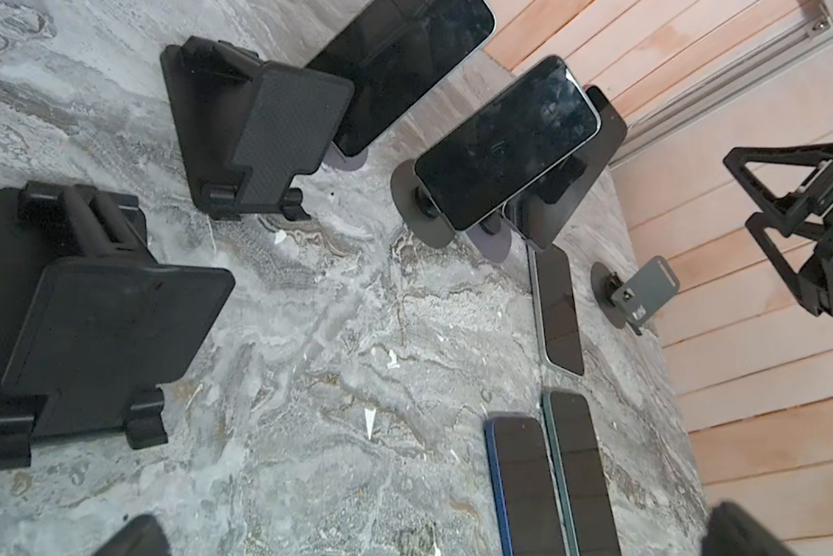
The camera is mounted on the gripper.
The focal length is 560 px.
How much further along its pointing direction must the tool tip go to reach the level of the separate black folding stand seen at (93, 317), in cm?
11 centimeters
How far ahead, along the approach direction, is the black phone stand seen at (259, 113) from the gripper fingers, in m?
0.25 meters
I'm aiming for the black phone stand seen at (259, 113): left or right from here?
Left
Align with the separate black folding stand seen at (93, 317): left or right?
Left
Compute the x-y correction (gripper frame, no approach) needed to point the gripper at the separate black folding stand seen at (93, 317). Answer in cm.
13 centimeters to the left, 4 centimeters down
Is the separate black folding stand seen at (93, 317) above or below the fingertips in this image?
Above
